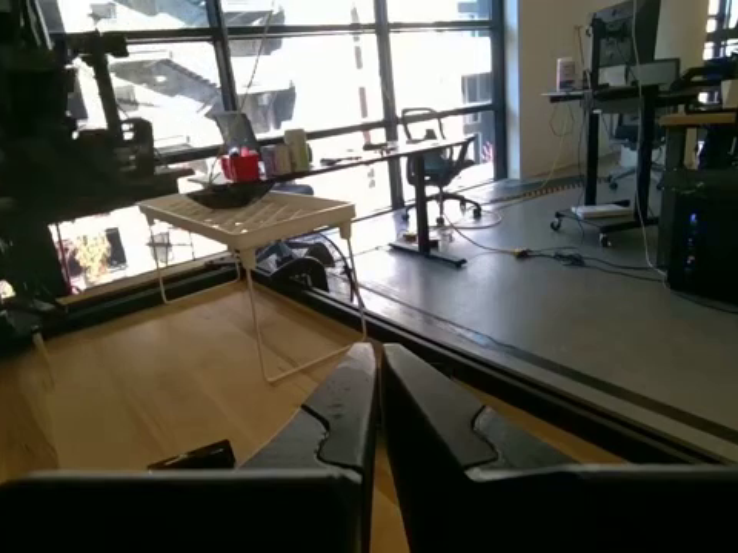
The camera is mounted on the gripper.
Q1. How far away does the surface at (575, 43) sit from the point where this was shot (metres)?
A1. 4.37

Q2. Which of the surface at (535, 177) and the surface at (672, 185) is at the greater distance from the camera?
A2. surface at (535, 177)

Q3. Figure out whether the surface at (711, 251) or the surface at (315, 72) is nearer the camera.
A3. surface at (711, 251)

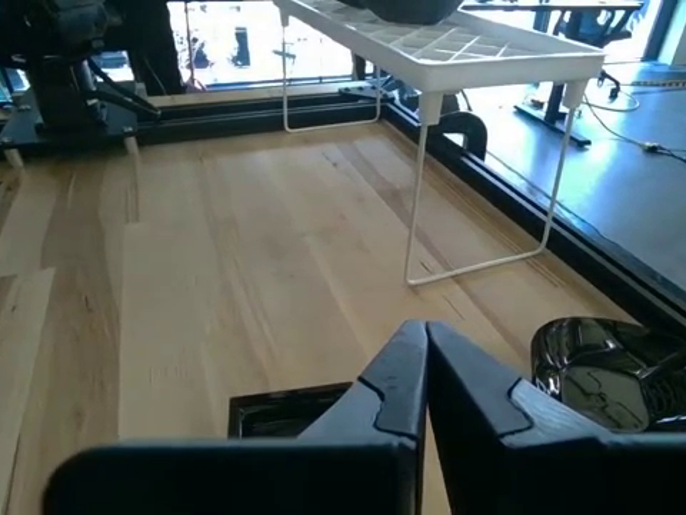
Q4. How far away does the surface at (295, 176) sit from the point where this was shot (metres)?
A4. 0.48

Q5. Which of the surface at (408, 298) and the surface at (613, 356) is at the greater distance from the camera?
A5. surface at (408, 298)

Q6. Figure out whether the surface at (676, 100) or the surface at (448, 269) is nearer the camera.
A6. surface at (448, 269)

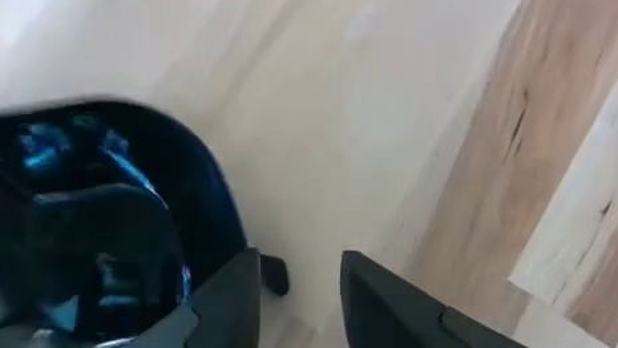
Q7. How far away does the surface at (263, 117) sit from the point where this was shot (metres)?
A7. 0.15

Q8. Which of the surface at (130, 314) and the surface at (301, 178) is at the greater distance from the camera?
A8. surface at (301, 178)

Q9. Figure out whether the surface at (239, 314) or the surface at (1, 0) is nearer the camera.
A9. surface at (239, 314)

